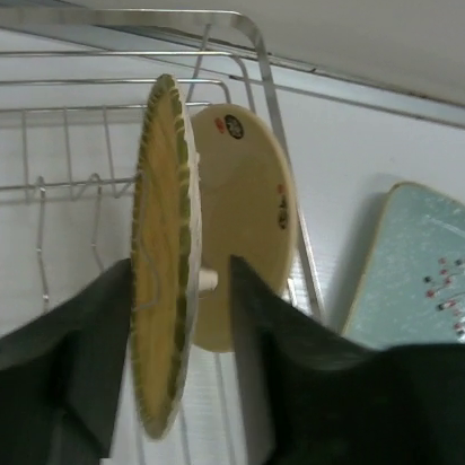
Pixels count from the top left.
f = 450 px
Of the right or left border of the picture, which does the pale green dish at (438,278) sit away from? Format: JSON
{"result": "left"}
After a horizontal flip of this frame, like a selfie preview, where would the pale green dish at (438,278) appear: right or left? Format: JSON
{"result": "left"}
